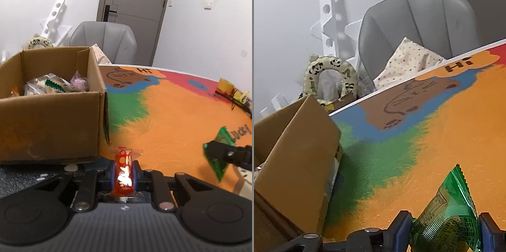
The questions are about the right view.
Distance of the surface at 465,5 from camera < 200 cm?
Yes
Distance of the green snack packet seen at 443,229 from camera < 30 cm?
Yes
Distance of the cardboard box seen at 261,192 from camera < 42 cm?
Yes
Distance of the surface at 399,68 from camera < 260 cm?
Yes
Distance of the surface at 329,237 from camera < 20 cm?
No
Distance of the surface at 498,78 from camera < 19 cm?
No
